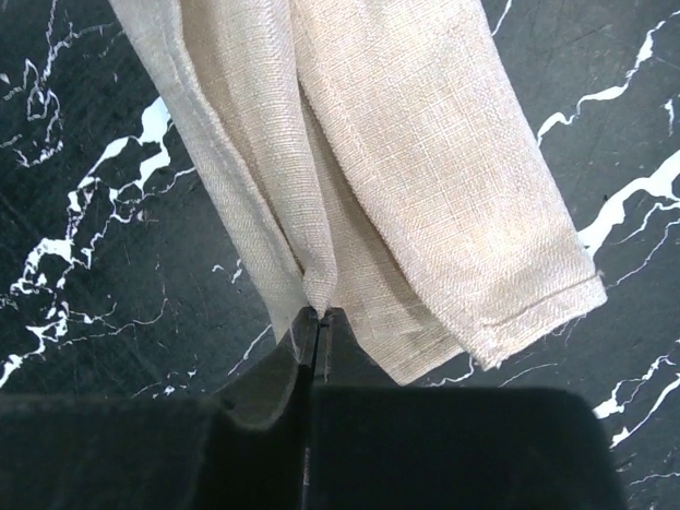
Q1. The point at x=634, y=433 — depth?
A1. 17.8 centimetres

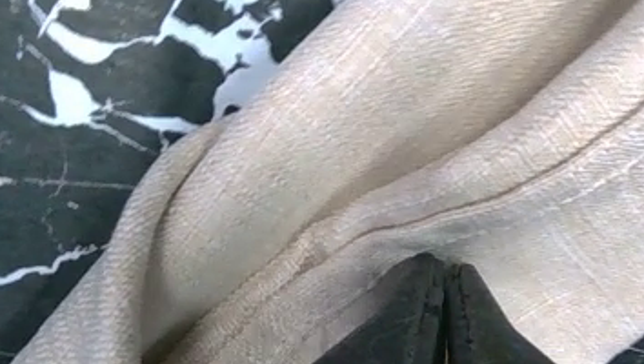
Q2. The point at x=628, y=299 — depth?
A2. 15.0 centimetres

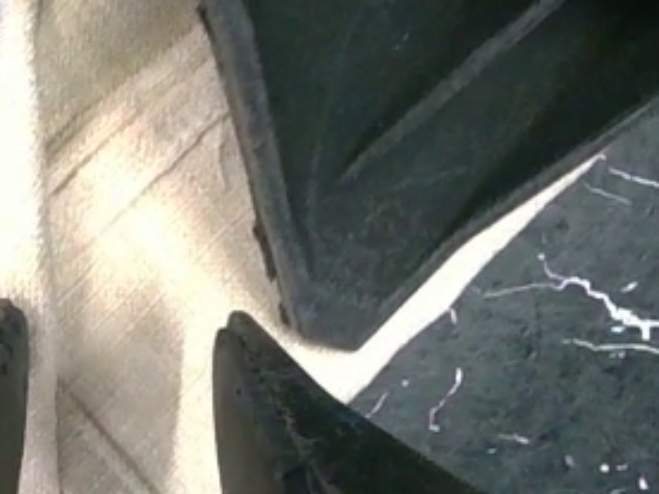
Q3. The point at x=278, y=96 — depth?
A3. 13.3 centimetres

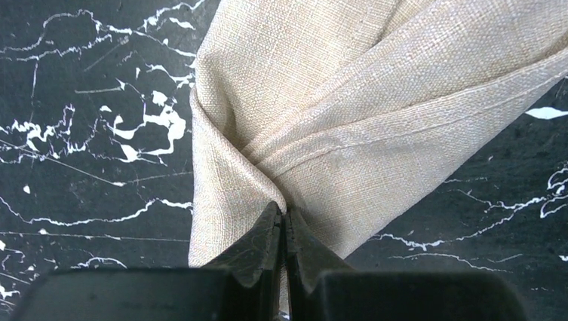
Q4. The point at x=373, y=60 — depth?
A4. 12.1 centimetres

